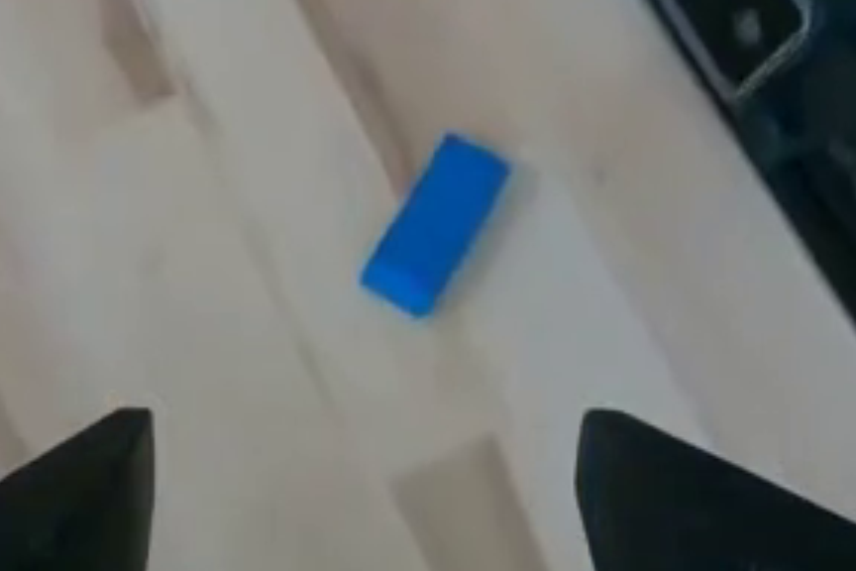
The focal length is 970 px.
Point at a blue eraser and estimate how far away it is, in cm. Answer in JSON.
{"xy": [447, 209], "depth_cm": 26.5}
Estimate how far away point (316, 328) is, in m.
0.264
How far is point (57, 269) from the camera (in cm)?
27.1
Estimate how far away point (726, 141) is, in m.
0.272
